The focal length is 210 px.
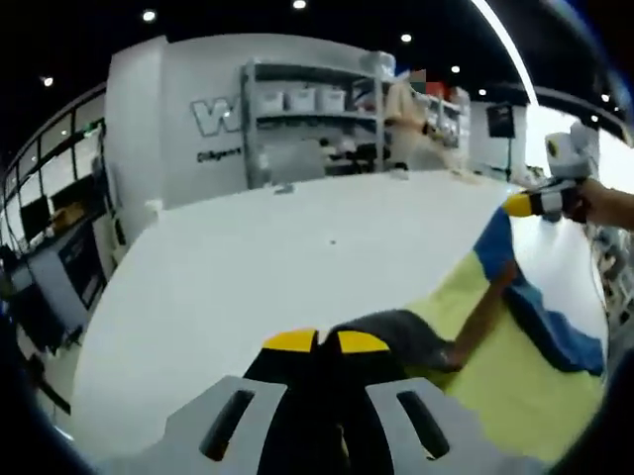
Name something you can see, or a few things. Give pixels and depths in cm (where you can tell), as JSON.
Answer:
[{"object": "yellow garment", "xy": [505, 376]}, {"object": "person", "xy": [416, 119], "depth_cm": 128.7}, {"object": "white table", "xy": [266, 267], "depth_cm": 33.1}]

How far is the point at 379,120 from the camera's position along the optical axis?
2.180 meters

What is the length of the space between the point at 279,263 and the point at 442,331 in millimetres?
260

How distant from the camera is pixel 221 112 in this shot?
1934 mm

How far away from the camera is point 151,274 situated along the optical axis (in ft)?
0.994

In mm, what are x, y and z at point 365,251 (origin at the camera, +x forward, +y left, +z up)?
(369, -77, -25)

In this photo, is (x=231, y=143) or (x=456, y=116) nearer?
(x=231, y=143)

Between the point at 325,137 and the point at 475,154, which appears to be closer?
the point at 325,137

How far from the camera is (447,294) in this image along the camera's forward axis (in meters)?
0.210

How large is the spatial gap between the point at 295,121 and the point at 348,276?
8.598 ft

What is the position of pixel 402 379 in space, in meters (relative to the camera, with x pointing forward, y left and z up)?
(0.060, -0.030, -0.052)

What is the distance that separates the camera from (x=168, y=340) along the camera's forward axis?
0.182m

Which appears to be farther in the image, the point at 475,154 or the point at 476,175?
the point at 475,154

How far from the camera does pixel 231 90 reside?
187.1 cm

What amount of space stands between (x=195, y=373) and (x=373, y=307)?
0.219m

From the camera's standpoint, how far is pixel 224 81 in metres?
1.778

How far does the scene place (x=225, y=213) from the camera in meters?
0.598

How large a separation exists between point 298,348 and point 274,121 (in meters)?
2.687
